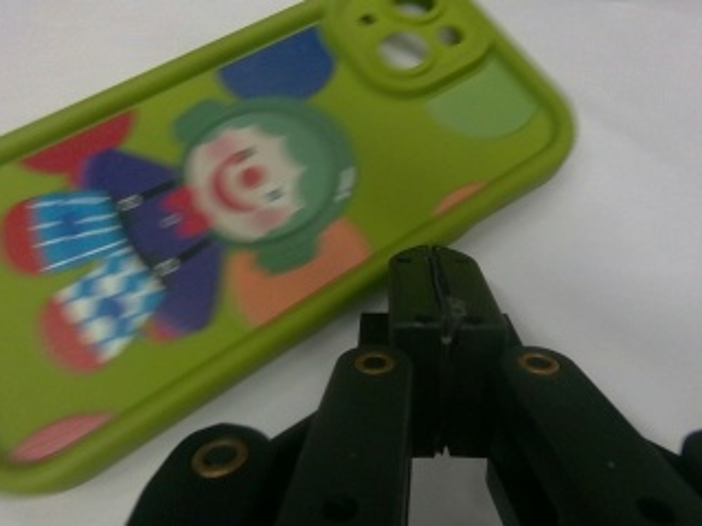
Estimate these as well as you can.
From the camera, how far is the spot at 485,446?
The spot at 485,446 sits 7.7 cm from the camera.
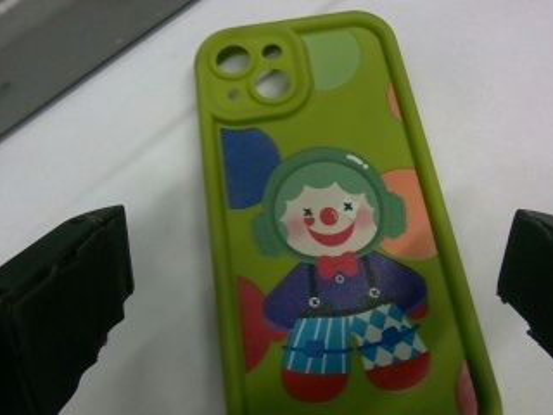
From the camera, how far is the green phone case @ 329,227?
The green phone case @ 329,227 sits 11.8 cm from the camera.
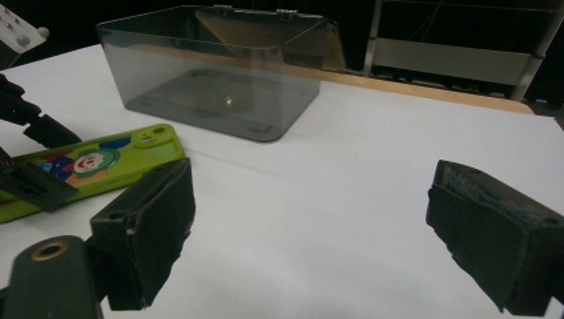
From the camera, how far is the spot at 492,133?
The spot at 492,133 sits 31.9 cm from the camera.
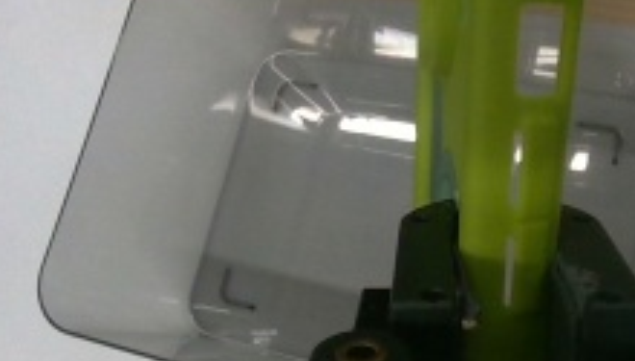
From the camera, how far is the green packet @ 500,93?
The green packet @ 500,93 sits 7.7 cm from the camera.
